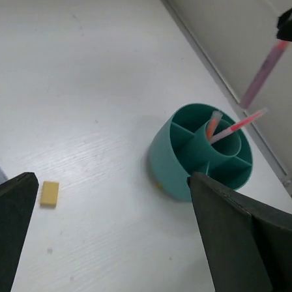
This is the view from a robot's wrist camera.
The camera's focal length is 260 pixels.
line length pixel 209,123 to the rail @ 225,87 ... 320 mm.
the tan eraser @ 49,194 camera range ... 346 mm.
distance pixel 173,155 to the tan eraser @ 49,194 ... 181 mm.
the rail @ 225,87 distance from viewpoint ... 651 mm.
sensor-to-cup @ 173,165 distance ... 364 mm.
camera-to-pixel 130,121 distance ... 469 mm.
